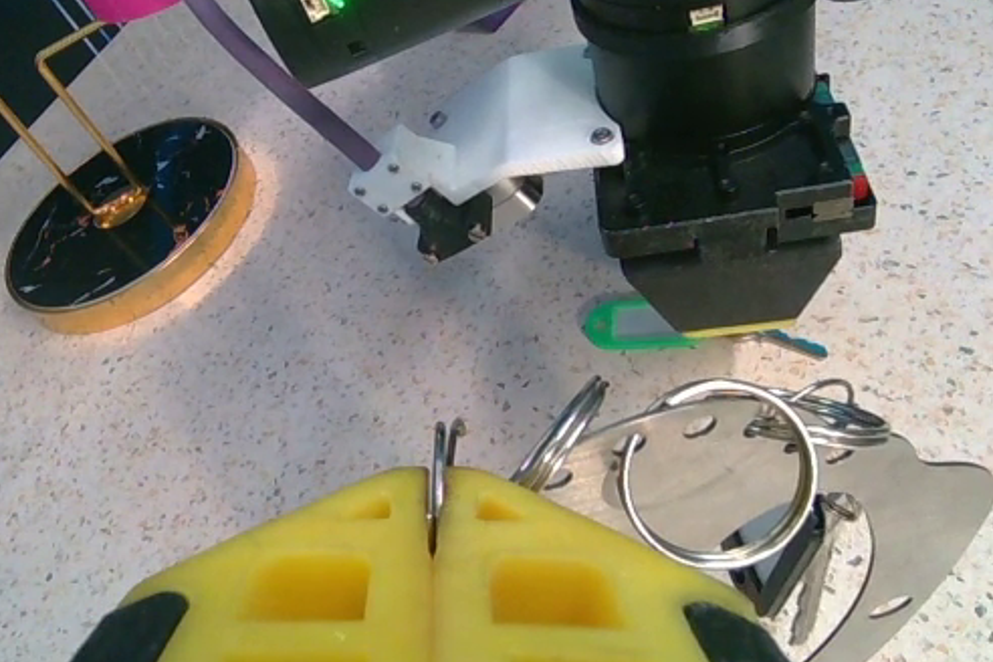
Q: What lateral and vertical jog brings the TCP onto the line toward the metal plate near (931,521)?
a) 9 cm to the right; 4 cm up
b) 9 cm to the left; 4 cm up
c) 9 cm to the left; 4 cm down
d) 9 cm to the right; 4 cm down
A: d
Q: Tell me the along-axis distance from the gripper's tips to the metal plate near (931,521).
a) 4 cm
b) 2 cm
A: a
